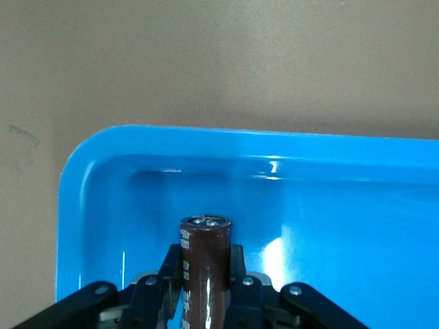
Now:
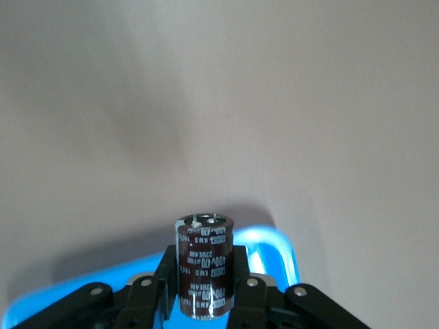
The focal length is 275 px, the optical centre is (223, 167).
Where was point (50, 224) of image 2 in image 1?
[186, 53]
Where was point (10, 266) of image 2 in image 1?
[107, 96]
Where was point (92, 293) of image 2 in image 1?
on the gripper
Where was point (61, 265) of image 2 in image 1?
[174, 122]
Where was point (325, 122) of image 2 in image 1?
out of view
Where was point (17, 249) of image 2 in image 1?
[127, 73]
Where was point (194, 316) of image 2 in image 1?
moved
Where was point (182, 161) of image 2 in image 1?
[402, 27]
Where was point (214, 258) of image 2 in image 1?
moved
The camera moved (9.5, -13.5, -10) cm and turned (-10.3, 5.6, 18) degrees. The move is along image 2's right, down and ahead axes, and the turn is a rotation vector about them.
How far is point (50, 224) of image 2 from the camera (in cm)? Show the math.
In image 1: (186, 53)
Lens distortion: small
Corrected for the turn = (186, 53) rotated by (10.3, -5.6, -18) degrees = (107, 11)
Shift in y = 11 - 224 = -213 px
Pixels from centre = 11 - 167 = -156 px
Depth = (focal length * move down - pixels from centre * move ahead) / shift = (275 * (-13.5) - (-156) * (-10)) / (-213) = (-3712.5 - 1560) / (-213) = -5272.5 / (-213) = 24.8 cm
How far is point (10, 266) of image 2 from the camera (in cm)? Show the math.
In image 1: (107, 96)
Lens distortion: small
Corrected for the turn = (107, 96) rotated by (10.3, -5.6, -18) degrees = (40, 85)
Shift in y = 85 - 266 = -181 px
Pixels from centre = 85 - 167 = -82 px
Depth = (focal length * move down - pixels from centre * move ahead) / shift = (275 * (-13.5) - (-82) * (-10)) / (-181) = (-3712.5 - 820) / (-181) = -4532.5 / (-181) = 25.0 cm
